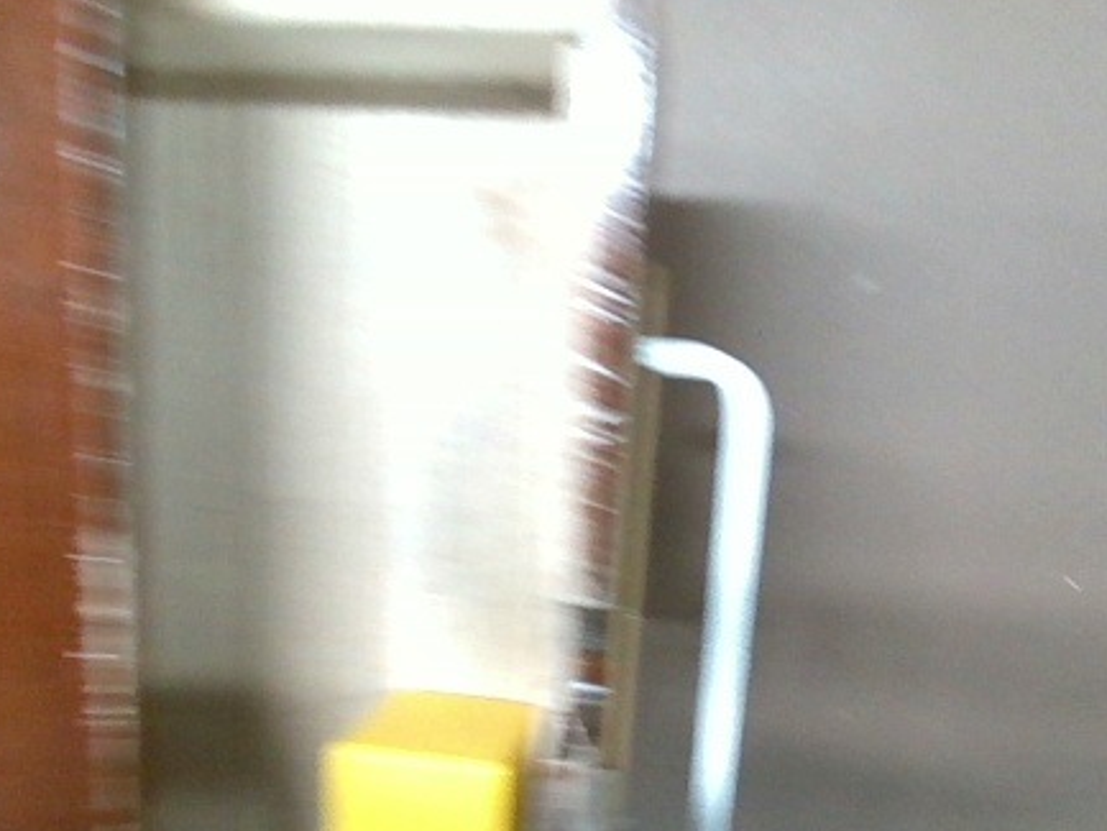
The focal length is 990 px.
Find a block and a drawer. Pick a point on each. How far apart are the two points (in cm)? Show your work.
Block: pixel (423, 809), depth ≈ 27.1 cm
Drawer: pixel (336, 420), depth ≈ 29.7 cm
Difference across the image ≈ 11.4 cm
Depth difference = 29.7 - 27.1 = 2.6 cm
Straight-line distance = √(difference across the image² + depth difference²) = √(11.4² + 2.6²) = 11.7 cm
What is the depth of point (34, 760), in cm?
23.3
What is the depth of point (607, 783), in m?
0.272
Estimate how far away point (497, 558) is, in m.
0.297
